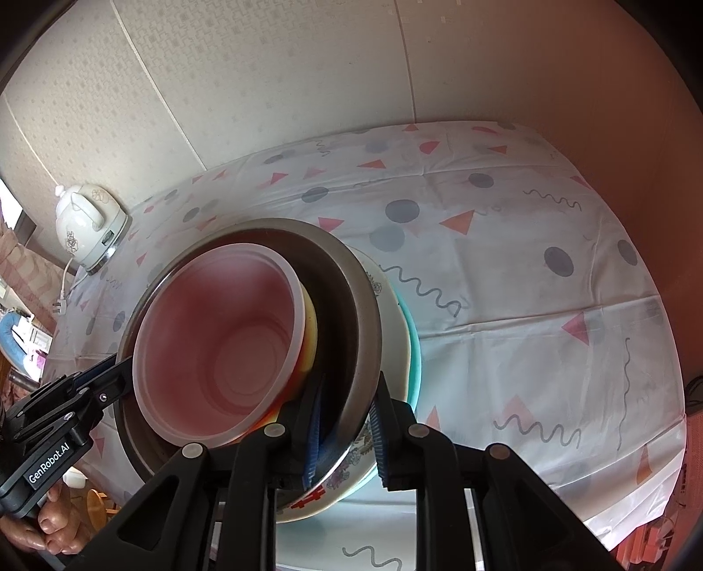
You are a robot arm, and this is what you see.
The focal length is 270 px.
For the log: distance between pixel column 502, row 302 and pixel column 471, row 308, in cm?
It's about 2.6 centimetres.

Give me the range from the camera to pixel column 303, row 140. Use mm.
Estimated at 399 millimetres.

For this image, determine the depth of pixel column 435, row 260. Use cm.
20.1 centimetres.

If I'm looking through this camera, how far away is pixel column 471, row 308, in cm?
I'd estimate 17.5 centimetres.

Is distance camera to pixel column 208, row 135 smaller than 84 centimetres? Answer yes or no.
Yes

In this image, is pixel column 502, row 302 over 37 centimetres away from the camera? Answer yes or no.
No

